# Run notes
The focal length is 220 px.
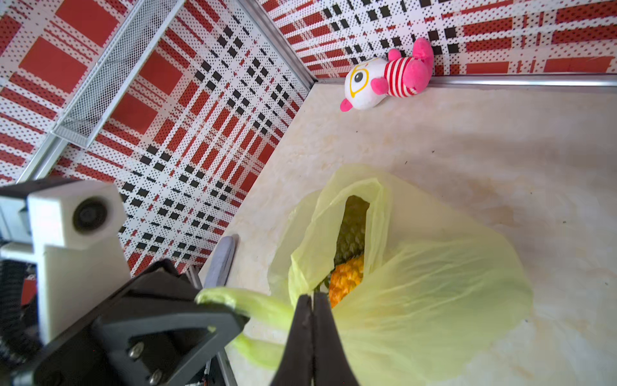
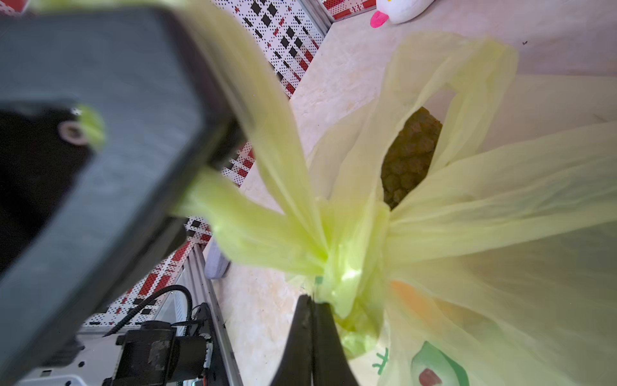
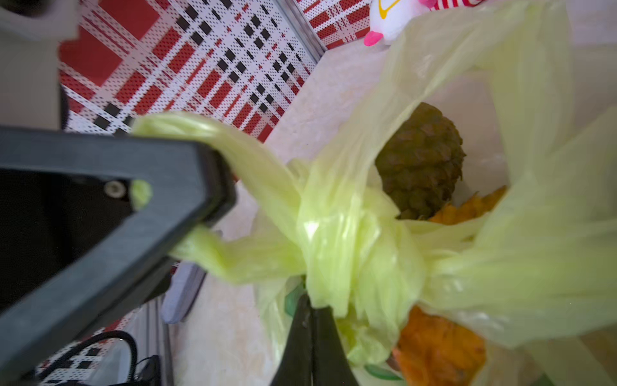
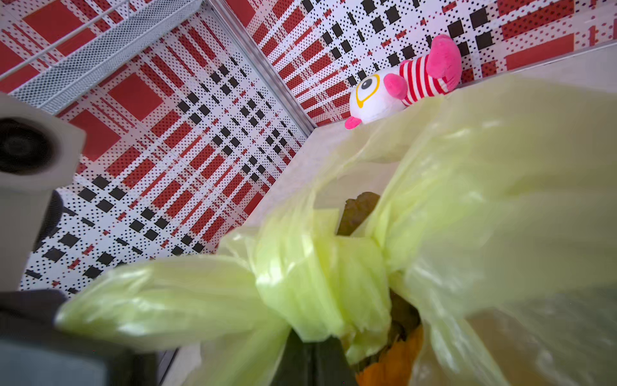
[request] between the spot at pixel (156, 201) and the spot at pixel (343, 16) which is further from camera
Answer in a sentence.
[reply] The spot at pixel (156, 201), it's more distant.
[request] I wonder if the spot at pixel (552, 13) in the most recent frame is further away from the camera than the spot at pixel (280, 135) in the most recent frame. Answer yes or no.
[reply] no
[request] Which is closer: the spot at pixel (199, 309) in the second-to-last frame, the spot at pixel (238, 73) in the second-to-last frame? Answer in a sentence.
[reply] That's the spot at pixel (199, 309) in the second-to-last frame.
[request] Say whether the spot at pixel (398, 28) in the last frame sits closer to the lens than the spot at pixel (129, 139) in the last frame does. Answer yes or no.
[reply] yes
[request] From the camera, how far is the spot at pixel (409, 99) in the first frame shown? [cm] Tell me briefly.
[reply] Maybe 47.6 cm.
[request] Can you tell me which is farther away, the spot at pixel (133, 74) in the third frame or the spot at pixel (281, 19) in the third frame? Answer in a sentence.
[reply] The farther one is the spot at pixel (281, 19) in the third frame.
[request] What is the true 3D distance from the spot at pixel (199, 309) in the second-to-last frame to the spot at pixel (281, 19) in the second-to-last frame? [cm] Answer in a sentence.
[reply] I'd say 67.1 cm.
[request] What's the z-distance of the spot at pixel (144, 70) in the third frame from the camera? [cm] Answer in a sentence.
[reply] I'd say 45.1 cm.
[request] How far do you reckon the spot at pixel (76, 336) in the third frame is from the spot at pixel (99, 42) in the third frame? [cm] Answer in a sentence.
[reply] My estimate is 56.1 cm.
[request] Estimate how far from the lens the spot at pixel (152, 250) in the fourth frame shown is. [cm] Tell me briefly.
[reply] Looks like 50.4 cm.
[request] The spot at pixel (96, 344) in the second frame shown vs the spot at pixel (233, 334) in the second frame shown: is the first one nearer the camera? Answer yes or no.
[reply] yes
